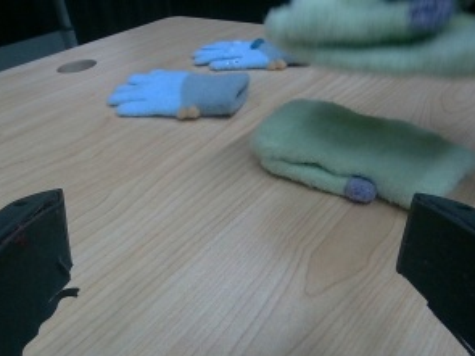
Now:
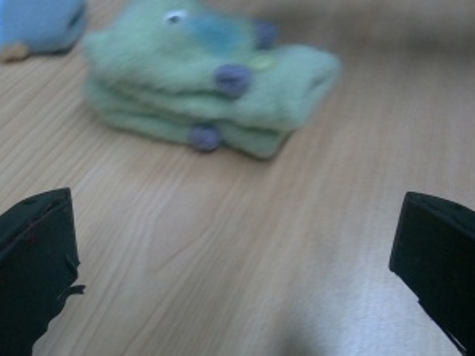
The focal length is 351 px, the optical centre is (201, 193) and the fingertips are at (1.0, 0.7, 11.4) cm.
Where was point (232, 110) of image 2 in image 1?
[387, 171]
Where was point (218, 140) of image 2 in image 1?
[373, 194]
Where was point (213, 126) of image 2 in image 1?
[369, 180]
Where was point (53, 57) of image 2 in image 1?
[219, 119]
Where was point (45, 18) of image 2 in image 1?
[218, 90]
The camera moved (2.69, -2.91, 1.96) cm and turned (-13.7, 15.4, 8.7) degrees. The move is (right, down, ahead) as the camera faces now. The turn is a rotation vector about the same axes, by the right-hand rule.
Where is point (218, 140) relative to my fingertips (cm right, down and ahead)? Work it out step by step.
In image 1: (373, 194)
Lens distortion: small
Corrected for the turn = (373, 194) rotated by (13.7, -15.4, -8.7) degrees = (263, 94)
Shift in y = 94 − 140 = -46 px
Pixels from centre = 94 − 193 = -99 px
Depth = (focal length × move down − pixels from centre × move ahead) / shift = (351 × (-2.91) − (-99) × 1.96) / (-46) = (-1021.41 − (-194.04)) / (-46) = -827.37 / (-46) = 18.0 cm
Right of the camera = (x − centre x) × depth / focal length = (218 − 201) × 18.0 / 351 = 0.9 cm
Down from the camera = (y − centre y) × depth / focal length = (140 − 193) × 18.0 / 351 = -2.7 cm
Offset = (right, down, depth) − fingertips = (0.9, -2.7, 18.0) − (1.0, 0.7, 11.4) = (-0.1, -3.4, 6.6) cm
Between the fingers? no
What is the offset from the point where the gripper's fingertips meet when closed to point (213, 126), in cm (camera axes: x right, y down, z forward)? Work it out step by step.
In image 1: (369, 180)
Lens distortion: small
Corrected for the turn = (369, 180) rotated by (13.7, -15.4, -8.7) degrees = (259, 80)
Shift in x = 259 − 213 = 46 px
Pixels from centre = 259 − 201 = 58 px
Depth = (focal length × move right − pixels from centre × move ahead) / shift = (351 × 2.69 − 58 × 1.96) / 46 = (944.19 − 113.68) / 46 = 830.51 / 46 = 18.1 cm
Right of the camera = (x − centre x) × depth / focal length = (213 − 201) × 18.1 / 351 = 0.6 cm
Down from the camera = (y − centre y) × depth / focal length = (126 − 193) × 18.1 / 351 = -3.5 cm
Offset = (right, down, depth) − fingertips = (0.6, -3.5, 18.1) − (1.0, 0.7, 11.4) = (-0.4, -4.2, 6.7) cm
Between the fingers? no
